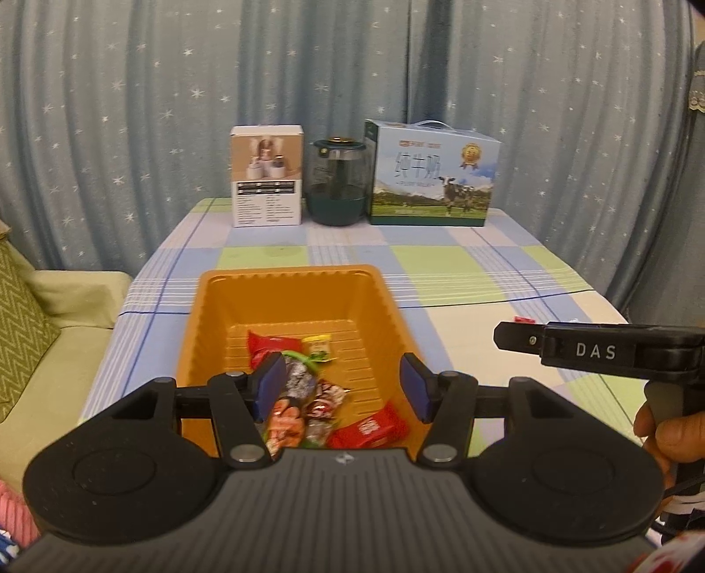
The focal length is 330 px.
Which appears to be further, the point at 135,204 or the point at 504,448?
the point at 135,204

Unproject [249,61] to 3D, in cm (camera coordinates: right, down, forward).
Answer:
(-22.8, -52.3, 64.1)

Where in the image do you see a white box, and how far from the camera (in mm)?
(268, 175), 585 mm

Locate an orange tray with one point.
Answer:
(291, 282)

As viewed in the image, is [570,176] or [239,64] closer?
[239,64]

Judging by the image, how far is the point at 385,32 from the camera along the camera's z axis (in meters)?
0.582

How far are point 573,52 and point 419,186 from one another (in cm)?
76.7

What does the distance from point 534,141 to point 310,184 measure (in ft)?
2.301

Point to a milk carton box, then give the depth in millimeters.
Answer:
(432, 174), 633 millimeters

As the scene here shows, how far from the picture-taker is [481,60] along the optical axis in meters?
0.680

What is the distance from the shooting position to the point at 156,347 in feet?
1.141

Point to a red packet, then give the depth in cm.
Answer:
[370, 430], 25.9 cm

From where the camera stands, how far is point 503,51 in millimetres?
658

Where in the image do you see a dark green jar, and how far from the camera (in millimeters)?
(337, 183), 617 millimeters

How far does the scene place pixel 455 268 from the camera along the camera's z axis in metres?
0.547

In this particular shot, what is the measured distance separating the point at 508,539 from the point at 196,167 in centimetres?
90.4

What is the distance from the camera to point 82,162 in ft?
2.307

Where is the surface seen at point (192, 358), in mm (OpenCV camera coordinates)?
(-134, 70, 264)

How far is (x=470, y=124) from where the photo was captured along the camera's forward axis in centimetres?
78.2

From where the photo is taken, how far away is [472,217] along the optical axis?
0.698 metres

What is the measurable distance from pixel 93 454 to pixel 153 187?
919 millimetres

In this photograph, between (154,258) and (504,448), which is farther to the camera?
(154,258)
